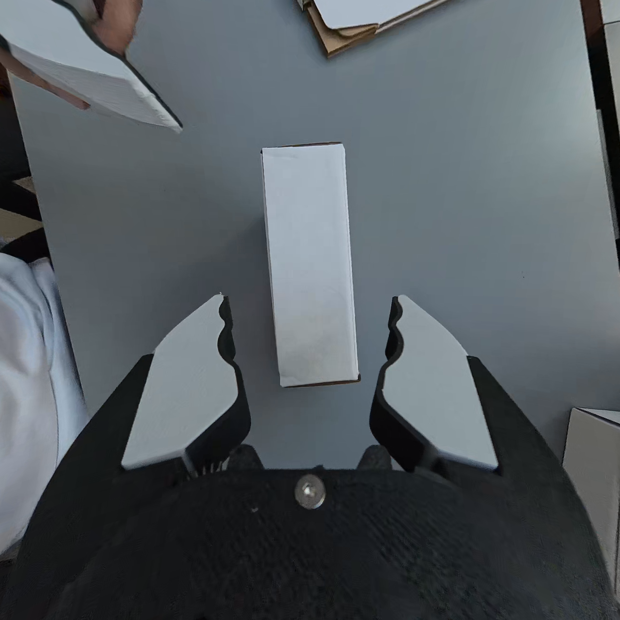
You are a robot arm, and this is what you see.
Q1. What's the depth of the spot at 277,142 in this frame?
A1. 26.6 centimetres

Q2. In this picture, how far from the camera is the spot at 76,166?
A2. 26.2 centimetres

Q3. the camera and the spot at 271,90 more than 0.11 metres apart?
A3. yes

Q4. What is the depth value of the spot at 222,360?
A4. 8.5 centimetres

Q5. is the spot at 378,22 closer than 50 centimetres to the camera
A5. yes

